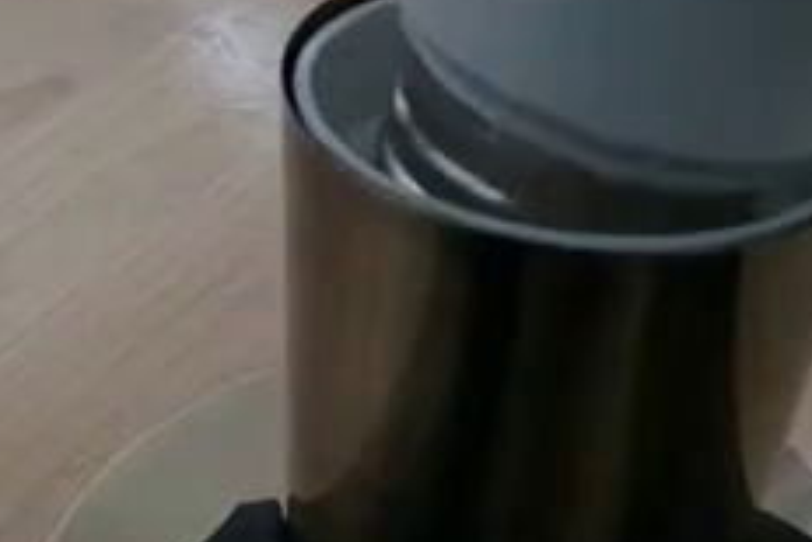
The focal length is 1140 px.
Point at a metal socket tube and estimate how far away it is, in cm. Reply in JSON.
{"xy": [547, 368], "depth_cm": 6.8}
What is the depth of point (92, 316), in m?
0.18
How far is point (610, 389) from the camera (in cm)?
6.9
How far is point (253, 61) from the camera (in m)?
0.25
